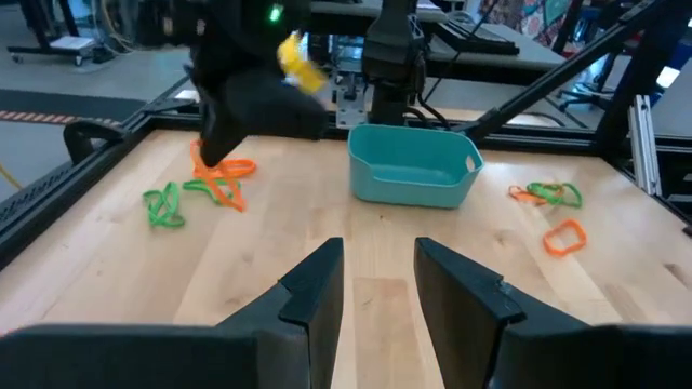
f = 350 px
distance from the spot at pixel 615,258 to the teal basket @ 413,165 is roughly 24.7cm
The teal basket @ 413,165 has a depth from the camera of 47.3cm.
The distance from the camera to the spot at pixel 615,258 is 36.8cm.
The spot at pixel 612,79 sits deeper in the scene than the spot at pixel 140,99, by 50.8cm.
Going straight from the spot at pixel 612,79 to the spot at pixel 125,258 covers 412.5cm.
The vector from the spot at pixel 83,61 to the spot at pixel 140,99 has a length of 121.7cm.
Measured in 3D, the distance from the spot at pixel 399,117 to the spot at pixel 348,268 is 29.8cm.
For the spot at pixel 83,61 versus the spot at pixel 399,117, the deeper object is the spot at pixel 83,61.
